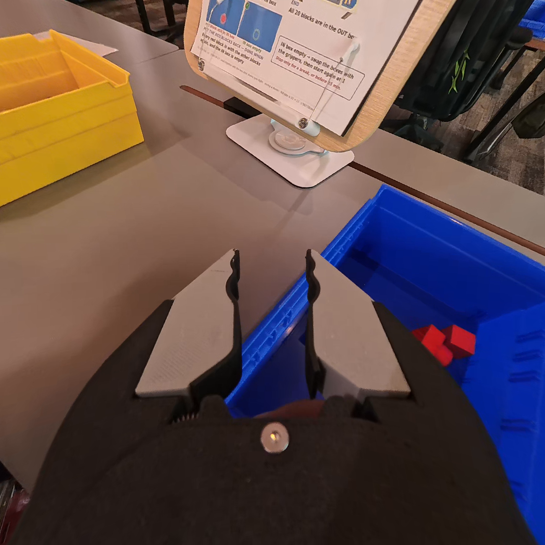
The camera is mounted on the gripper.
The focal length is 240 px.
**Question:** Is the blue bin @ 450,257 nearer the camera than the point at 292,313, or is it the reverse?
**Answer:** the point at 292,313

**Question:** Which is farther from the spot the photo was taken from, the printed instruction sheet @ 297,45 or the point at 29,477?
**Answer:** the printed instruction sheet @ 297,45

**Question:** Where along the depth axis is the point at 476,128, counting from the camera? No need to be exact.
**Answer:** 221cm

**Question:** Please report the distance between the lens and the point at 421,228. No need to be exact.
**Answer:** 28cm

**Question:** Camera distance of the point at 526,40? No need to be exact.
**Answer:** 119cm

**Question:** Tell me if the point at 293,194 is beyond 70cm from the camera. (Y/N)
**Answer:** N

